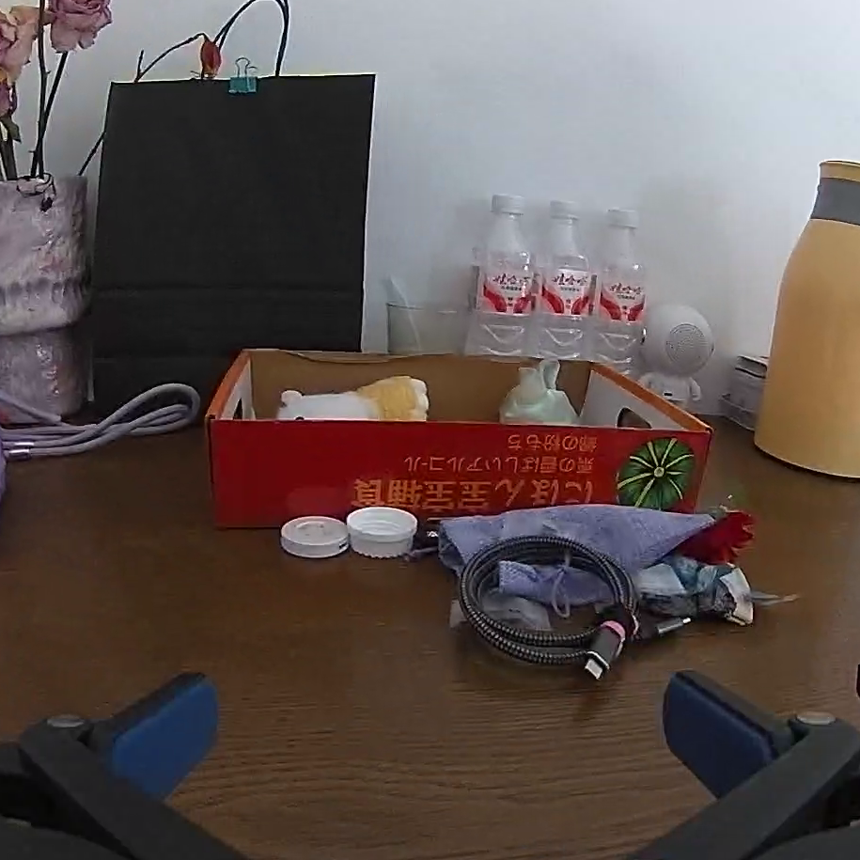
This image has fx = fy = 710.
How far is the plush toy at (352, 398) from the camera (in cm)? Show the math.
Physical span ≈ 11.5 cm
Endpoints: (281, 398), (427, 398)
Span in pixels = 427 - 281 = 146 px
Depth = focal length * physical span / span in pixels = 710 * 11.5 / 146 = 55.9 cm
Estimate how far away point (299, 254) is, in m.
0.57
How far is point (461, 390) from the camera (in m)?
0.63
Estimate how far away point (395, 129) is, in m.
0.64
